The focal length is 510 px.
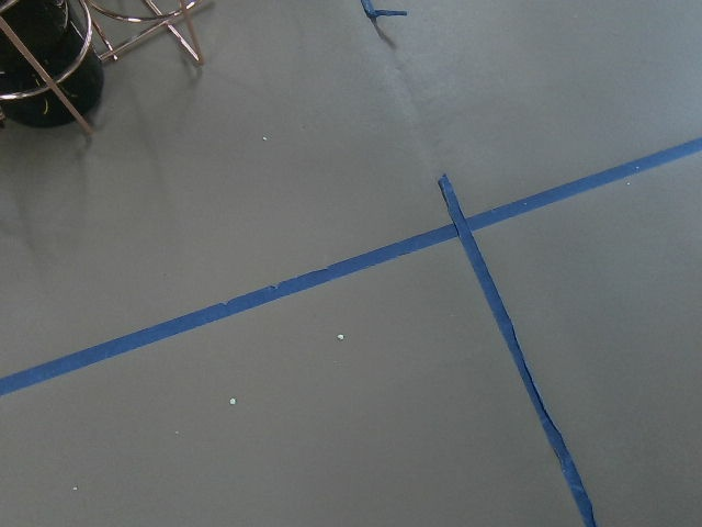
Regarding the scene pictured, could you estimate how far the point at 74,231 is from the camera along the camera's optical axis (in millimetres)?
321

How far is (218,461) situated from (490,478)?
16.5 cm

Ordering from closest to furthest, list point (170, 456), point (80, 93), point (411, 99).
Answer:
point (170, 456), point (80, 93), point (411, 99)

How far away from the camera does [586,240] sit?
0.360 meters

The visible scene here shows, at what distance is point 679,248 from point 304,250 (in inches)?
10.60

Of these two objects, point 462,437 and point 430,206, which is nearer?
point 462,437

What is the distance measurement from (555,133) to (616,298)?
12.7cm

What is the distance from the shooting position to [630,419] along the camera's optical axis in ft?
1.090

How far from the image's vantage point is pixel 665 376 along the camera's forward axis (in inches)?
13.48

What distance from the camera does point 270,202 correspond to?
1.117 feet

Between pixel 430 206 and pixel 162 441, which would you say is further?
pixel 430 206

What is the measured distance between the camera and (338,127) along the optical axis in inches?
14.16

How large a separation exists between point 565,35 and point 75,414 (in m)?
0.438

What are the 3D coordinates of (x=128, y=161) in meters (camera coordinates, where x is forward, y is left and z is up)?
(0.336, 0.147, 0.069)

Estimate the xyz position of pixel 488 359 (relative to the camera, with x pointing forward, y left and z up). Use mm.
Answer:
(331, -89, -60)

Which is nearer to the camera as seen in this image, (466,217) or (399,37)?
(466,217)

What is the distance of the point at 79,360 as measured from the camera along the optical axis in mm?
303

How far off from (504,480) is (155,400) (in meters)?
0.217

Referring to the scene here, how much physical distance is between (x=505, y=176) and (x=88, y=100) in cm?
28.6

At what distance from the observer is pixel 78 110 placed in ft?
1.077

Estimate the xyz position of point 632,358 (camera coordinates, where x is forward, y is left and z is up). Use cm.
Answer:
(34.3, -18.9, -6.2)

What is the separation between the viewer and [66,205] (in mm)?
324

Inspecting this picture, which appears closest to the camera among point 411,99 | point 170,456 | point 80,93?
point 170,456
